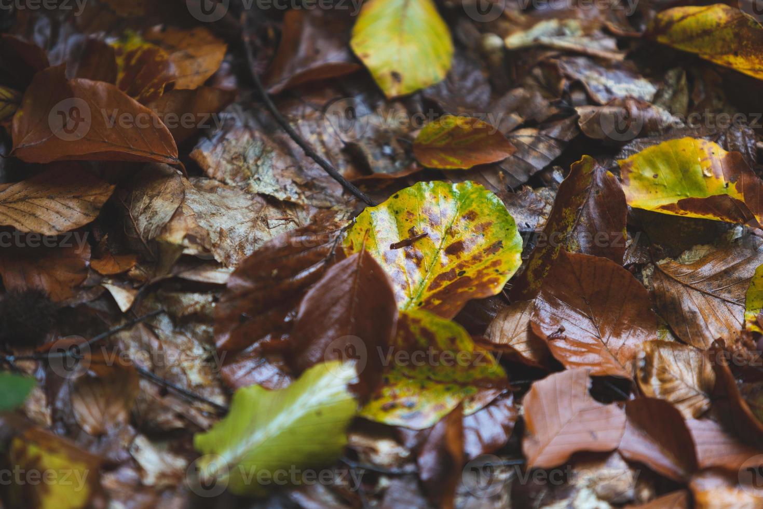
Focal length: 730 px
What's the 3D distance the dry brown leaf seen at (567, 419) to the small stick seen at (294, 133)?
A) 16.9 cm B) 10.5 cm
A
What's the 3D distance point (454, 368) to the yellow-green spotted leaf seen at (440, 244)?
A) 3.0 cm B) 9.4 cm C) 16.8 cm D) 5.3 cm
D
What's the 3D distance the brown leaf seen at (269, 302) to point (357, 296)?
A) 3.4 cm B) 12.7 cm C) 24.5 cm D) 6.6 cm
A
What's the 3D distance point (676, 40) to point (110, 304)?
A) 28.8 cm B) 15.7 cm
A
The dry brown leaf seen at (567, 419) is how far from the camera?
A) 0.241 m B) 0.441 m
A
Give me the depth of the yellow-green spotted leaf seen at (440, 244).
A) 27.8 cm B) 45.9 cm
A
